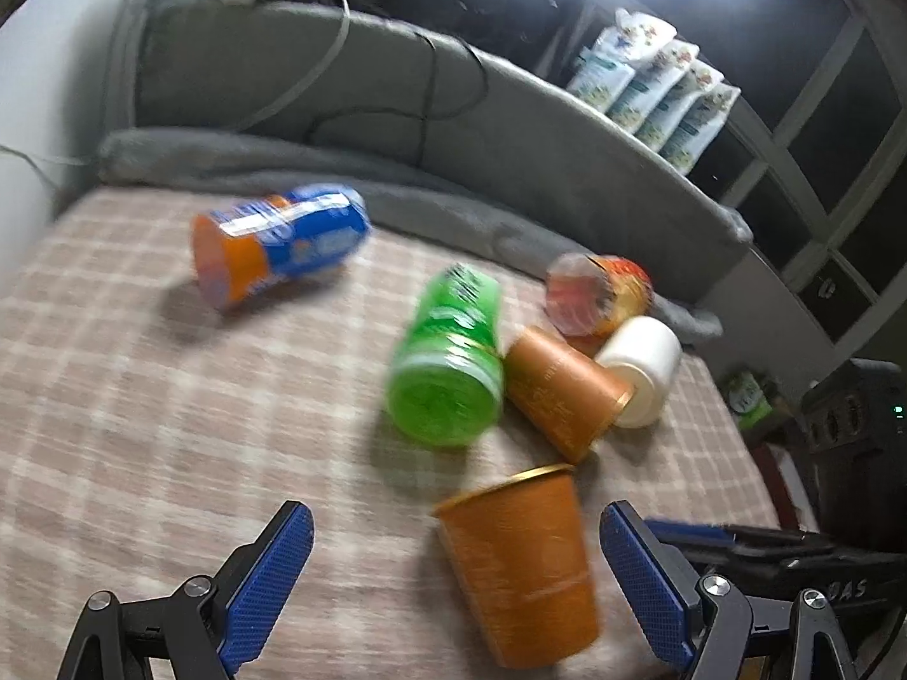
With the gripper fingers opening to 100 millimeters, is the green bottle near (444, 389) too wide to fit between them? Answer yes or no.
No
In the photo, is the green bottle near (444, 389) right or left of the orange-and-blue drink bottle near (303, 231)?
right
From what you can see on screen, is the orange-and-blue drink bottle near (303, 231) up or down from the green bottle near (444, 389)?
up
